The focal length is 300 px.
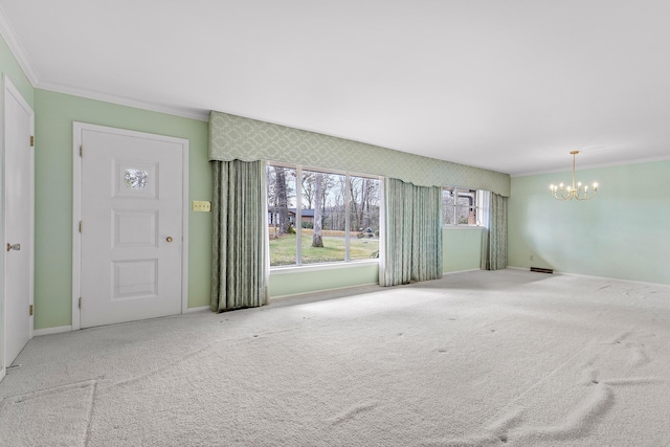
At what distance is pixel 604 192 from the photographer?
6.38 metres

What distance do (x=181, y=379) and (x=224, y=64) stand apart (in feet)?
8.31

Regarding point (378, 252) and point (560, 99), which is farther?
point (378, 252)

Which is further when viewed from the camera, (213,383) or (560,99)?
(560,99)

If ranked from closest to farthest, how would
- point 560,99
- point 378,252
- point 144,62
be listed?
point 144,62, point 560,99, point 378,252

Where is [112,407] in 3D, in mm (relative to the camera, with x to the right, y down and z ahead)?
(-1340, 1110, 1832)

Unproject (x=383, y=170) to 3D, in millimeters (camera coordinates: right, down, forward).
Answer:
(869, -954, 5434)

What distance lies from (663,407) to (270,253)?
4095 mm

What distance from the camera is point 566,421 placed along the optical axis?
5.70 feet

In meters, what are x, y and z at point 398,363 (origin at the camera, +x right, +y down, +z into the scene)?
(0.51, 1.12, 2.44)

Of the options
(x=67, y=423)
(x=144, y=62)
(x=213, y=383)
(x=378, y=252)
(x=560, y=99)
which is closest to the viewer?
(x=67, y=423)

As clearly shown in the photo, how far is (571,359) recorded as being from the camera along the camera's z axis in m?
2.54

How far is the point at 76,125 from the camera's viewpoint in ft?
10.2

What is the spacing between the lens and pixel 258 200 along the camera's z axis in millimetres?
4105

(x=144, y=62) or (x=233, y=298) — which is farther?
(x=233, y=298)

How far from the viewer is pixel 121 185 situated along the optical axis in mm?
3336

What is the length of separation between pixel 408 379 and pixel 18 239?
331cm

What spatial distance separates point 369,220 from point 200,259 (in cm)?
300

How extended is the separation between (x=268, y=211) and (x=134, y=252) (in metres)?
1.72

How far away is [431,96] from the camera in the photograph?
322 centimetres

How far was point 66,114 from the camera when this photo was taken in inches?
122

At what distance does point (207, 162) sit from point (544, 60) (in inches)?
144

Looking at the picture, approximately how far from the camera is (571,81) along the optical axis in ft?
9.26
